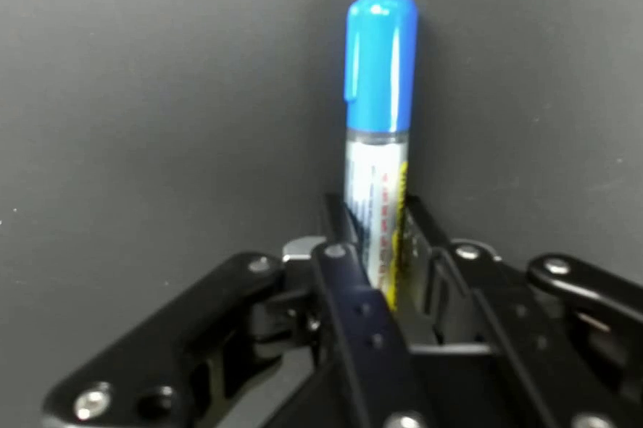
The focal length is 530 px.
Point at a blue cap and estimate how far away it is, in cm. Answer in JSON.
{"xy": [383, 14], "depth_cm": 14.0}
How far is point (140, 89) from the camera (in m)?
0.166
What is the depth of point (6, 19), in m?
0.161
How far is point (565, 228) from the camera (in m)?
0.174
